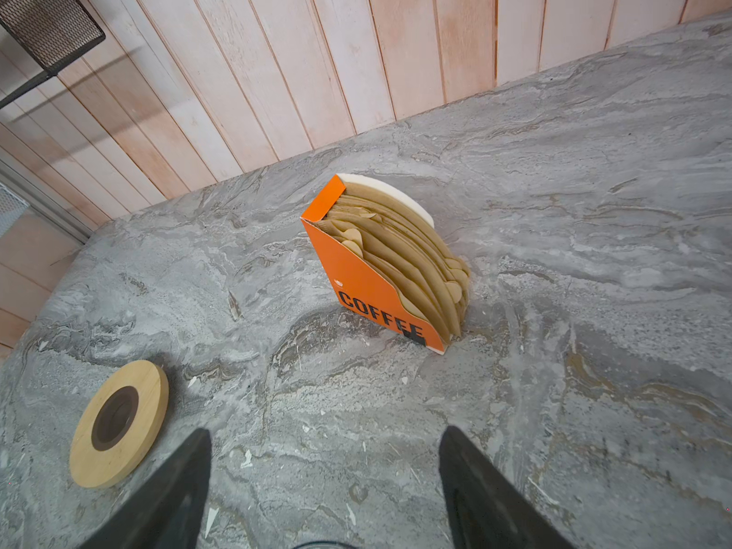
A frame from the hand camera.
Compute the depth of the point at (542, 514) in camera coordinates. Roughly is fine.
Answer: 20 cm
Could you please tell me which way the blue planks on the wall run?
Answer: The wall planks are actually a pale pinkish wood colour rather than blue, and they run upward from the counter.
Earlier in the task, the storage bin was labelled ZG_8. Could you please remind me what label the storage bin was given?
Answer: The storage bin was labelled ZG_8.
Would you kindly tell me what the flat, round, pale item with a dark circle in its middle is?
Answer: It looks like a round, light wood-coloured disc with a dark brown centre, though its purpose isn't clear.
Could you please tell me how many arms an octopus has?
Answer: Eight arms
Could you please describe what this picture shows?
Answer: A gripper's two dark fingers reach over a grey marbled surface holding an orange box of brownish paper filters and a round wooden-looking disc, with a pale plank wall behind.
